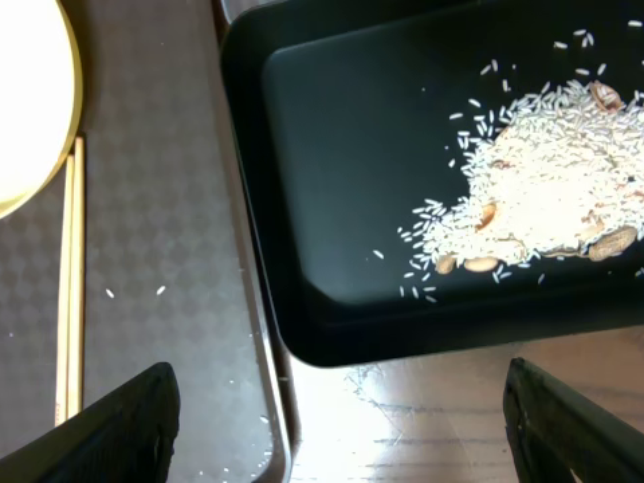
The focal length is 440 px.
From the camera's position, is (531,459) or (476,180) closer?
(531,459)

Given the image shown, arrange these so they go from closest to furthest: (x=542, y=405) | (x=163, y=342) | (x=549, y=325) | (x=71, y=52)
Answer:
(x=542, y=405) → (x=549, y=325) → (x=71, y=52) → (x=163, y=342)

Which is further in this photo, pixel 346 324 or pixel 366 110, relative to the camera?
pixel 346 324

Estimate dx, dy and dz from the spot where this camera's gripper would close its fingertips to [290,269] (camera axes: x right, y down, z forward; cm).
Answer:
(-2.1, -1.8, 16.6)

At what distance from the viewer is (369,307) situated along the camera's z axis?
0.870 feet

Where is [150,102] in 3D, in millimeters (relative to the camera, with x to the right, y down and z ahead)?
(-102, -83, 262)

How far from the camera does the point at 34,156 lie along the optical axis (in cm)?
27.7

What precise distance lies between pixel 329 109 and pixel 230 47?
63 millimetres

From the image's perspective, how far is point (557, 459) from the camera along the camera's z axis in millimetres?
75

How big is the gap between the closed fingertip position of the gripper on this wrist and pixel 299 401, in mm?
202

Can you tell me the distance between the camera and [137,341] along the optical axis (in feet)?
0.951

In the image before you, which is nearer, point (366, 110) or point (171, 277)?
point (366, 110)

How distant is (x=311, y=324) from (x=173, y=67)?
173 millimetres

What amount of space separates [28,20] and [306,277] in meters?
0.226

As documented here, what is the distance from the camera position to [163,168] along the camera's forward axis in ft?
0.879

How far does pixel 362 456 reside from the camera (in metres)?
0.284

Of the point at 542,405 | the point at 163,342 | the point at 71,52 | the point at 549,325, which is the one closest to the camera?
the point at 542,405

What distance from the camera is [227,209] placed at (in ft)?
0.875

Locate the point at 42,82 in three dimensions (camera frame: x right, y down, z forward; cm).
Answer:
(-17.1, -9.7, 26.8)

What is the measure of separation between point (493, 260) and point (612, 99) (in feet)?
0.347

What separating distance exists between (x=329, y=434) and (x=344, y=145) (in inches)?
7.27

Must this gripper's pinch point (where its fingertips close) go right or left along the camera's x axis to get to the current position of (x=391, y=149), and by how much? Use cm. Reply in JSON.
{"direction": "right", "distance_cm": 3.7}

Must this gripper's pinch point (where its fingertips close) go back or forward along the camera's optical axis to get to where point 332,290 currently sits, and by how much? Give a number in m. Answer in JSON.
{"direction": "forward", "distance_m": 0.172}

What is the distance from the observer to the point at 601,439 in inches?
2.40

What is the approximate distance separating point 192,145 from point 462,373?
216mm

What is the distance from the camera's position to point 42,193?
0.925 ft

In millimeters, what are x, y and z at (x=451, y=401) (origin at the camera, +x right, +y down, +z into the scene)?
(81, 101, 271)
